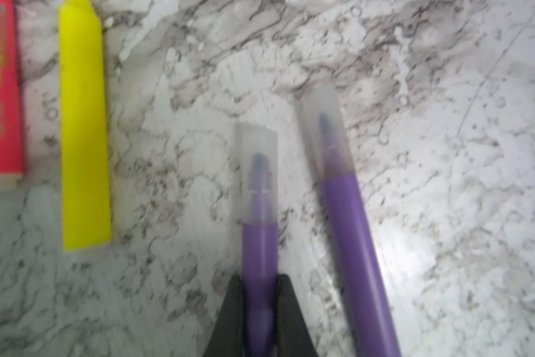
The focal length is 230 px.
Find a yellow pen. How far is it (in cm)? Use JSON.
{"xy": [84, 140], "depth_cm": 9.1}
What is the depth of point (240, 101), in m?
0.106
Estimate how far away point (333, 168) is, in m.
0.098
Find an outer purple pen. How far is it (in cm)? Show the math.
Position in the image: (374, 342)
Opposite edges: (332, 228), (367, 220)
Span in pixels = sqrt((367 - 332)^2 + (228 - 220)^2) = 36 px
True span: about 1.4 cm
Depth = focal length * true span / span in pixels = 230 * 1.4 / 36 = 8.9 cm
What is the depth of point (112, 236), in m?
0.099
